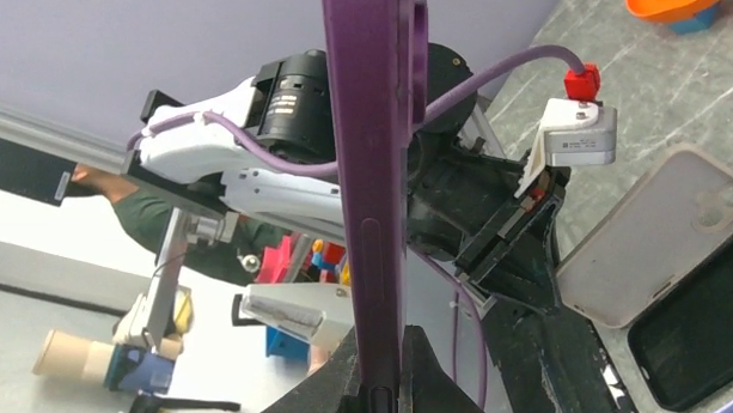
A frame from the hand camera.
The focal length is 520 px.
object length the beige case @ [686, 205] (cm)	15.2
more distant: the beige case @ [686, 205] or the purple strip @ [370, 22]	beige case
